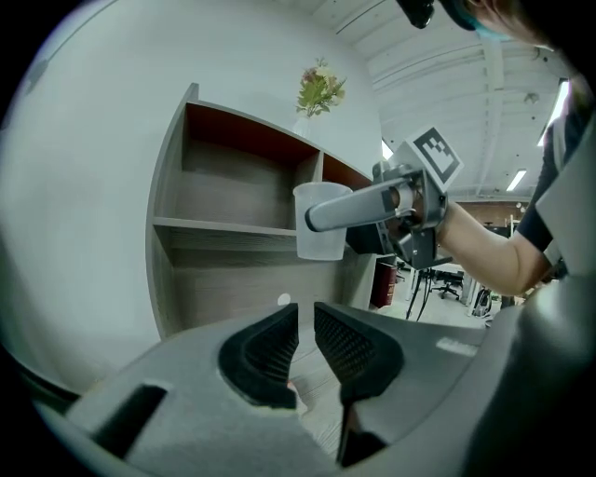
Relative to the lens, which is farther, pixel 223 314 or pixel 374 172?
pixel 223 314

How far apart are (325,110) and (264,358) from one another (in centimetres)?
57.4

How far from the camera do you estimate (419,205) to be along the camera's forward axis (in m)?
0.11

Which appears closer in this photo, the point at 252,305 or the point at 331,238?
the point at 331,238

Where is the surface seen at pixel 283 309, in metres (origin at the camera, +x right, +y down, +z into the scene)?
(-0.012, 0.054, 0.097)

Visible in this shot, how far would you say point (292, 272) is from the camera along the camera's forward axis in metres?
0.45

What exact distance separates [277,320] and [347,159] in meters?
0.67

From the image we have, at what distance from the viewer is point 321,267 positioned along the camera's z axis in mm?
517

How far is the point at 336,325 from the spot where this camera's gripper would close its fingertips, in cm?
3.5

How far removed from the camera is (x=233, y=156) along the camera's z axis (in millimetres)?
316

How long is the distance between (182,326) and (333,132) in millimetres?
848

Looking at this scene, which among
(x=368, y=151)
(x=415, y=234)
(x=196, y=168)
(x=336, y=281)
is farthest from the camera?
(x=368, y=151)

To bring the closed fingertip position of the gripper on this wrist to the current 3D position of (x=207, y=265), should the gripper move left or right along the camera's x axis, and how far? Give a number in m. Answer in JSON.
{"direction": "left", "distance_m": 0.234}

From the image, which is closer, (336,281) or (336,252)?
(336,252)

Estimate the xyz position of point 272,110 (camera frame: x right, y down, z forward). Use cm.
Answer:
(-9.0, -41.1, 35.8)

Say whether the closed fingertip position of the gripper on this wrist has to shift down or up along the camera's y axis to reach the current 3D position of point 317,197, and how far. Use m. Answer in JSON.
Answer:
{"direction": "up", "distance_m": 0.092}

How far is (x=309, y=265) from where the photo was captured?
18.97 inches

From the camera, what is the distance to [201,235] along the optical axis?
286 millimetres

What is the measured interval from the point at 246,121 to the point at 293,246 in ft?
1.13

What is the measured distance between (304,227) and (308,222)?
0.02 meters

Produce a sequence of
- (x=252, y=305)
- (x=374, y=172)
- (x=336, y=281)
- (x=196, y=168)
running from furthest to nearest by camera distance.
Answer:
(x=336, y=281) → (x=252, y=305) → (x=196, y=168) → (x=374, y=172)

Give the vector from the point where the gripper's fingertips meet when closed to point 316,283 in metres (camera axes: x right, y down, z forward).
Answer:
(0.051, 0.120, 0.398)

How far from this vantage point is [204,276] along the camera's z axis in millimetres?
299

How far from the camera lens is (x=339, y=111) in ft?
1.73

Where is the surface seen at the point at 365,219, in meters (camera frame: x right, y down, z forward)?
(0.056, -0.016, 0.114)

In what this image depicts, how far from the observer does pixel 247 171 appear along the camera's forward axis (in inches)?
13.42

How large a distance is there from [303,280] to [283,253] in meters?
0.13
